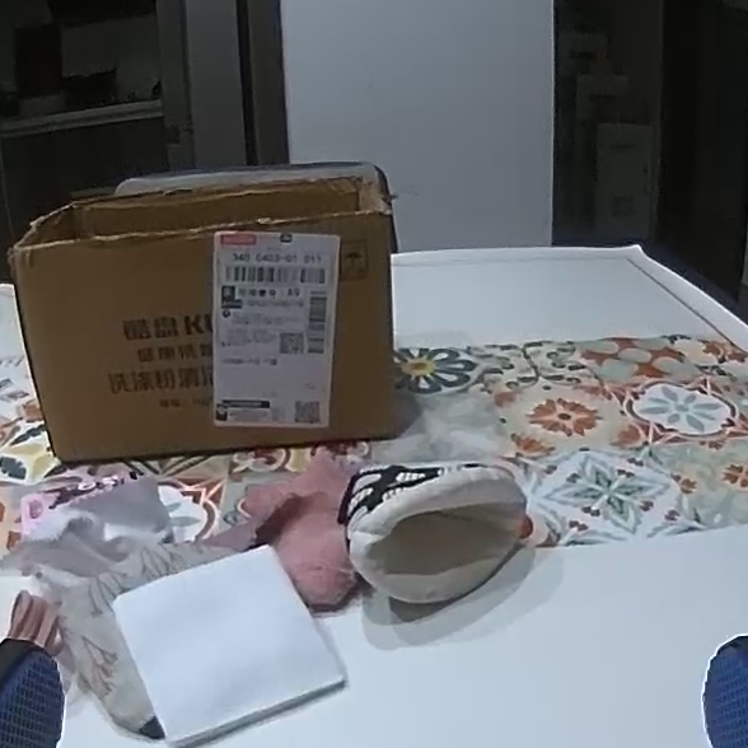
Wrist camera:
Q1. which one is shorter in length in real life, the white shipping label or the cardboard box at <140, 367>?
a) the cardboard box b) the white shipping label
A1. b

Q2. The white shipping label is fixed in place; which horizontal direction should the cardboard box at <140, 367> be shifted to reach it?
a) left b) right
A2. b

